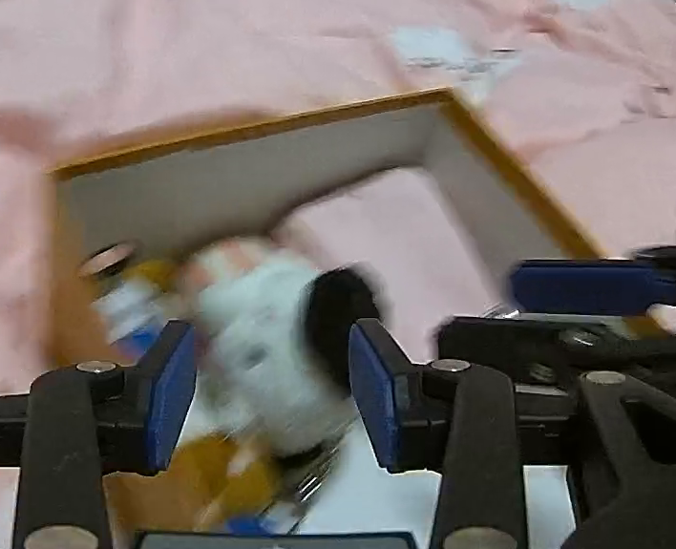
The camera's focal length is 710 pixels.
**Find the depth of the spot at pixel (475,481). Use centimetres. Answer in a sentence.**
The range from the camera to the spot at pixel (475,481) is 7.9cm.

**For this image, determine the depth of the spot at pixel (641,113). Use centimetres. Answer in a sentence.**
The range from the camera to the spot at pixel (641,113) is 51.9cm.

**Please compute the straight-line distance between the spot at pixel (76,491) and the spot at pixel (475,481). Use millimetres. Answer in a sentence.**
The vector from the spot at pixel (76,491) to the spot at pixel (475,481) has a length of 45mm.

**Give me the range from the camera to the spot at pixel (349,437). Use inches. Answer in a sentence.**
From the viewpoint of this photo, the spot at pixel (349,437) is 13.5in away.

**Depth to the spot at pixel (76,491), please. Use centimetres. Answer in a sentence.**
Relative to the camera, the spot at pixel (76,491) sits at a depth of 7.3cm.

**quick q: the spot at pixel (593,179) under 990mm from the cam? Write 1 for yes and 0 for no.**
1

